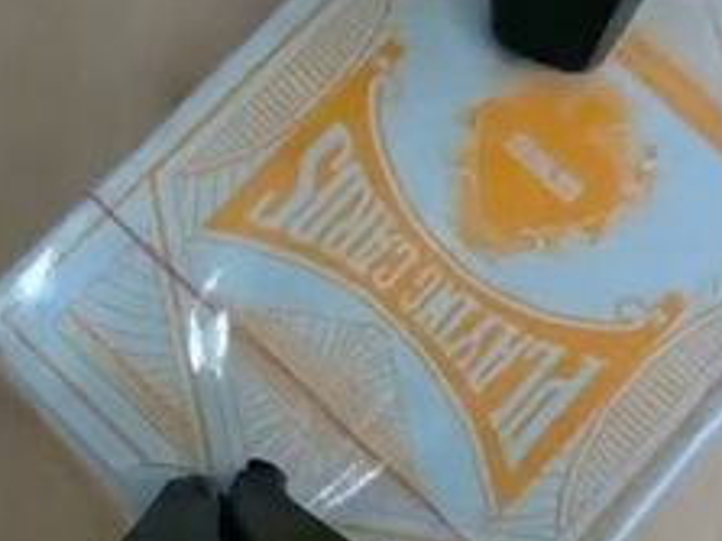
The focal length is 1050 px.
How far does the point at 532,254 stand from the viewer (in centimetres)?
11.5

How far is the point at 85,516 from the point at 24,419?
0.039ft

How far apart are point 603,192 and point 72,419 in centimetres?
6.0

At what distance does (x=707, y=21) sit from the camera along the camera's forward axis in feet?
0.41

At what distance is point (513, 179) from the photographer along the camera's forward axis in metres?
0.12

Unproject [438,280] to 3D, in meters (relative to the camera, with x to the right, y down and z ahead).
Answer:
(0.007, 0.001, 0.112)

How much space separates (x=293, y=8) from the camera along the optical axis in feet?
0.38

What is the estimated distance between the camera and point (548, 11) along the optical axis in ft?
0.39

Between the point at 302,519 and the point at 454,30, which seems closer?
the point at 302,519

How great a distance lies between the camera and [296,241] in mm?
109

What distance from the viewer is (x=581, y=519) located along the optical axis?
0.11 meters

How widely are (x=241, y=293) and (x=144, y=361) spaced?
0.040ft

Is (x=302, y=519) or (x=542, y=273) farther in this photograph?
(x=542, y=273)

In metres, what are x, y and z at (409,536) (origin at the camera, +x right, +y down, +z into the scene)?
(0.005, 0.026, 0.105)

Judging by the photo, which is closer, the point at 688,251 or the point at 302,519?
the point at 302,519

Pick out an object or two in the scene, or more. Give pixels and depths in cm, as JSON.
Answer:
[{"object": "orange card box", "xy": [464, 244], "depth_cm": 11.3}]

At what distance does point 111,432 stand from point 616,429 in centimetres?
5.0

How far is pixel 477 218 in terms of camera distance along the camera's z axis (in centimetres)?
11.4
